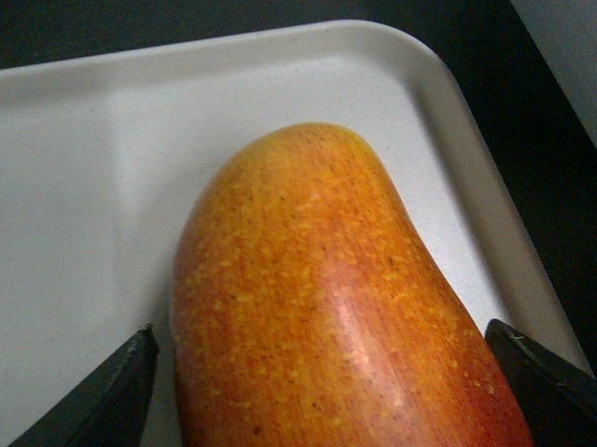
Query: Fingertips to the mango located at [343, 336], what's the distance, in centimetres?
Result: 3.9 centimetres
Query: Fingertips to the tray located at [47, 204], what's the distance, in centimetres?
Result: 9.1 centimetres
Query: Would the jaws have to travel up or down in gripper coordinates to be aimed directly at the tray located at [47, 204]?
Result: up
